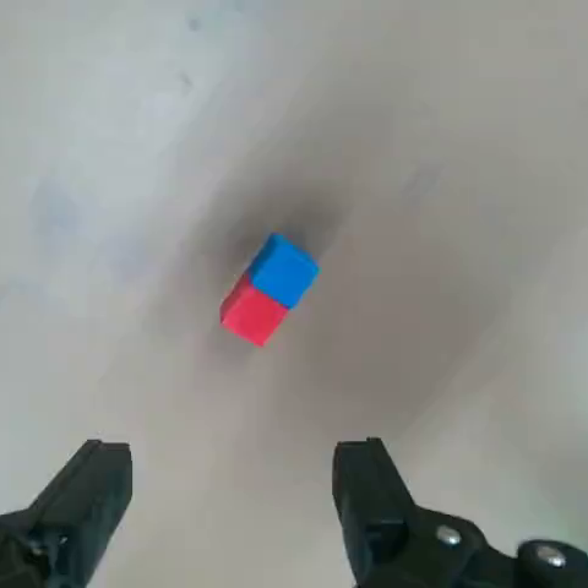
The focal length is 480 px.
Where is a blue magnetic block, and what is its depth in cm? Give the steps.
Pixel: (284, 268)
Endpoints: (257, 254), (307, 288)
Apparent size = √((307 − 257)² + (288 − 254)²) = 60 px
Physical size ≈ 4.3 cm
Distance from the camera = focal length × physical size ÷ apparent size = 480 × 4.3 ÷ 60 = 34.4 cm
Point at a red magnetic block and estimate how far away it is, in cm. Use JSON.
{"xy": [255, 312], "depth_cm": 33.2}
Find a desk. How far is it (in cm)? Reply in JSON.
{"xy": [56, 184], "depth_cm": 31.9}
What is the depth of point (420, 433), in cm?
42.2
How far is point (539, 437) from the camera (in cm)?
44.0
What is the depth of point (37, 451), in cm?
38.3
